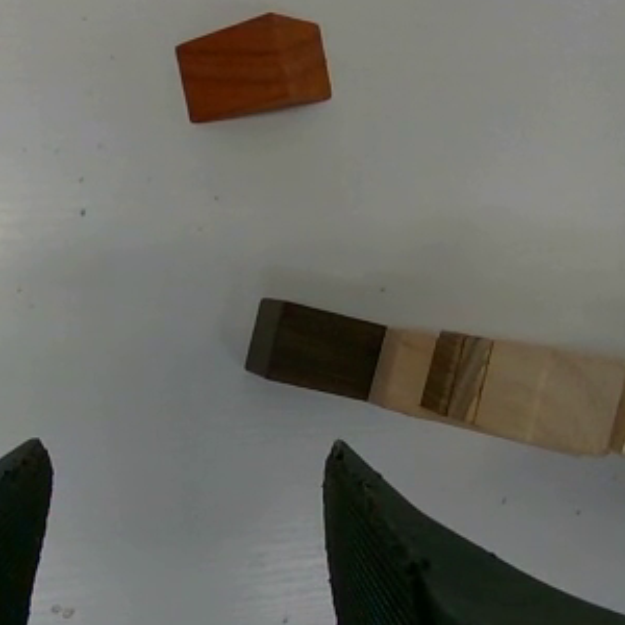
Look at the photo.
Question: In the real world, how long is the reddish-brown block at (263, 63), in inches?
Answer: 2.2 inches.

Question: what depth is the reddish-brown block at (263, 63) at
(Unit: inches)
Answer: 11.5 inches.

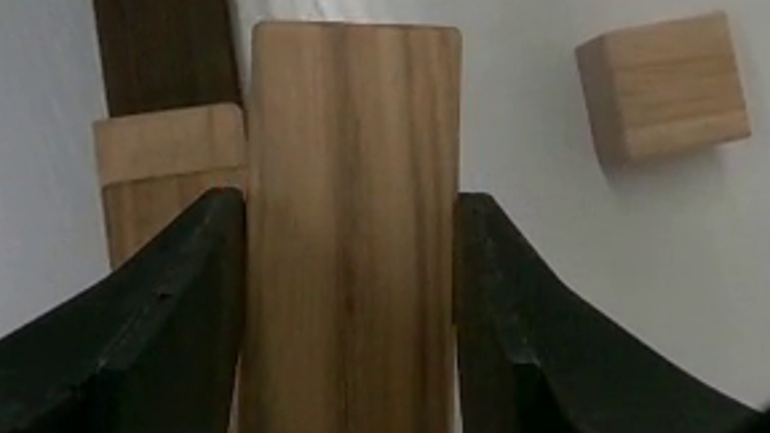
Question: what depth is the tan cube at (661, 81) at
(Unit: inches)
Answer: 9.3 inches.

